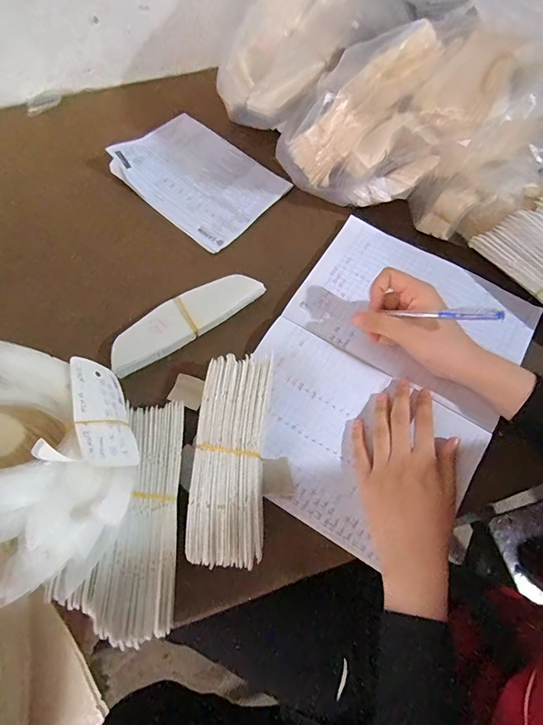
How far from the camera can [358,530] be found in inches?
14.98

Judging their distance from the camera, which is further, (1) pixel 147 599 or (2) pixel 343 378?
(2) pixel 343 378

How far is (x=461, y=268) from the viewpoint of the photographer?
0.48 m

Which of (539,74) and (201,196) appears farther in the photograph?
(201,196)

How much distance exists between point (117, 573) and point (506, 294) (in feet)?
1.59

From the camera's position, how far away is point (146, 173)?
530 mm

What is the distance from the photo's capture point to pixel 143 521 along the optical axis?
1.099 feet

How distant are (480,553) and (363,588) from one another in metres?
0.28

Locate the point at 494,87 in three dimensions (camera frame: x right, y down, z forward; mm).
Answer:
(215, -265, 394)

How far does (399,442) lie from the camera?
0.39 meters

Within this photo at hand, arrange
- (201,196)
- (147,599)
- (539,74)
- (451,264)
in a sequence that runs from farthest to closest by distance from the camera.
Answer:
(201,196) > (451,264) > (539,74) > (147,599)

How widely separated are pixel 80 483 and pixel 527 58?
1.766 ft

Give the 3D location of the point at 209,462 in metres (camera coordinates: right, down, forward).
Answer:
(-0.054, 0.086, 0.352)

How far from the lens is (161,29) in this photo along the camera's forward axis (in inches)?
22.04

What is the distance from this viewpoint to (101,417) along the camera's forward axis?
0.34 m

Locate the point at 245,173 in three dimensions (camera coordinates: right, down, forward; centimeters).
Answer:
(-3.5, -25.0, 54.2)

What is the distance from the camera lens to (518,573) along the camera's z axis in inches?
24.41

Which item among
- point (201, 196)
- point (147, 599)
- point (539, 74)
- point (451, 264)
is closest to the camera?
point (147, 599)

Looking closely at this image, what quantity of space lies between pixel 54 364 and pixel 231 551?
0.724 feet

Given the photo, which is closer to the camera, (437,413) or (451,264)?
(437,413)

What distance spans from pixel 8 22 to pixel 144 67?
167 mm

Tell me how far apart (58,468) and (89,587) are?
3.48 inches

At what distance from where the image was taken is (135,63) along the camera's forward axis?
586mm
